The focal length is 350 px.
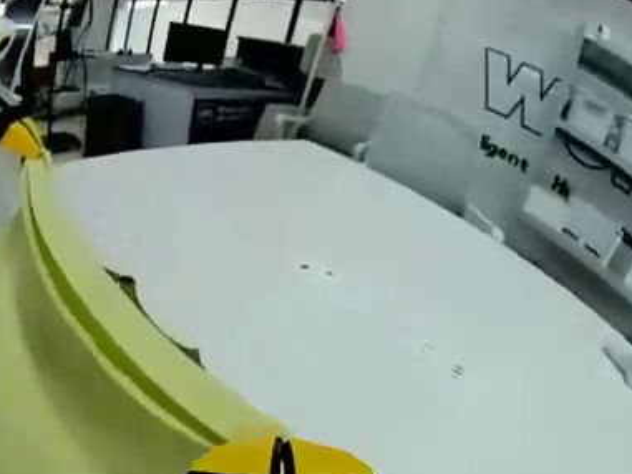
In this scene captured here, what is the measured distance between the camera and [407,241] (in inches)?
24.78

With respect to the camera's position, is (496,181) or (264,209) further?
(496,181)

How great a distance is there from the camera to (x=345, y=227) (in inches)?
23.40

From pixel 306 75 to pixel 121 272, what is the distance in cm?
252.5

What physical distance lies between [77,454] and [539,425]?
0.46m

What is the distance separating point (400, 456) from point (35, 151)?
442 millimetres

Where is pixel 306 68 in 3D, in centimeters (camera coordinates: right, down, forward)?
(-4.3, -129.6, 247.4)

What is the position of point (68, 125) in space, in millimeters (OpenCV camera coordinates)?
(-2710, -1371, 3096)

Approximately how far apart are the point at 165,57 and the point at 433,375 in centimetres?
294.0

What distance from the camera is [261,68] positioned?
11.100 feet

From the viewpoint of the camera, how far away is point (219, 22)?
3841 mm

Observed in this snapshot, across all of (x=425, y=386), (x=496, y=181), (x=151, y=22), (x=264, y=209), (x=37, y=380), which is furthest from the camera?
(x=151, y=22)

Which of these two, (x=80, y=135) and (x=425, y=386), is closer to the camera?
(x=425, y=386)

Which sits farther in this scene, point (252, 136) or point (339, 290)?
point (252, 136)

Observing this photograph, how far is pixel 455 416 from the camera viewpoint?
293mm

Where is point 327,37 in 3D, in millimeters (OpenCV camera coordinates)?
(128, -1483, 2296)

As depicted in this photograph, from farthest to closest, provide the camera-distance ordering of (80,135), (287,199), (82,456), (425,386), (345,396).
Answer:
(80,135) → (287,199) → (425,386) → (345,396) → (82,456)

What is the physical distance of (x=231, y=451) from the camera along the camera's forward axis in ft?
0.27

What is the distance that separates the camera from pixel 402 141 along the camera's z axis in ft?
4.70

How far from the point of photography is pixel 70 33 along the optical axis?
203.6 cm

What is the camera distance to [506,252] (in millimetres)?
792

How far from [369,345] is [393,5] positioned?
8.458 feet

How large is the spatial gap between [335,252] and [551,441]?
392mm
